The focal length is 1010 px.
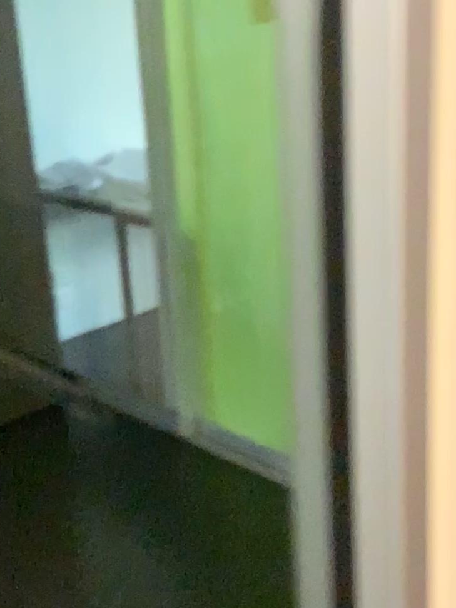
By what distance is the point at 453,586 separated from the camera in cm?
70

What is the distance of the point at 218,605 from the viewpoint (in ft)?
8.43

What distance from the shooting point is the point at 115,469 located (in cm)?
328

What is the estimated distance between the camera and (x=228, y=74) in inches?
115

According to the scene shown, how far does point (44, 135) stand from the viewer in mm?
4220

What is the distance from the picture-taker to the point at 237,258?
308cm

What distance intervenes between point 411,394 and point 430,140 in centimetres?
15

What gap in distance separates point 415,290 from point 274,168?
220 centimetres

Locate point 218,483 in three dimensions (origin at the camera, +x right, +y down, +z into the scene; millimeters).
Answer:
(-30, 561, 3165)

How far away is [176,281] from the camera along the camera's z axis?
3.36m

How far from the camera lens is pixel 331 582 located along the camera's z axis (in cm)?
69

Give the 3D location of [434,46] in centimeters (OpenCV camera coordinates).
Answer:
(11, -14, 56)

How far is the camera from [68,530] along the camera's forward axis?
2.94 m

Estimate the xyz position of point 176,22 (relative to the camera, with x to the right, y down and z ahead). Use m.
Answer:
(-0.15, -0.84, 3.01)
